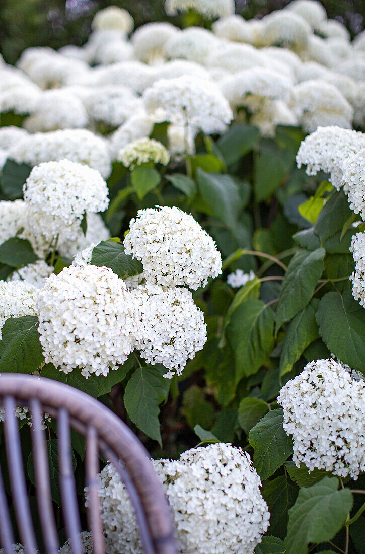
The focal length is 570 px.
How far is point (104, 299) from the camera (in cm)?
90.8
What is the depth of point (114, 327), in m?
0.901
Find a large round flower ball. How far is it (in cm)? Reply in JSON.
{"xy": [86, 320], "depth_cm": 88.6}
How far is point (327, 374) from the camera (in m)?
0.962
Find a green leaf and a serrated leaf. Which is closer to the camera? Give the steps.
Green leaf: at (91, 382), depth ≈ 95.3 cm
Serrated leaf: at (250, 336), depth ≈ 123.0 cm
Compare the depths: 95.3 < 123.0
Closer to the camera: green leaf
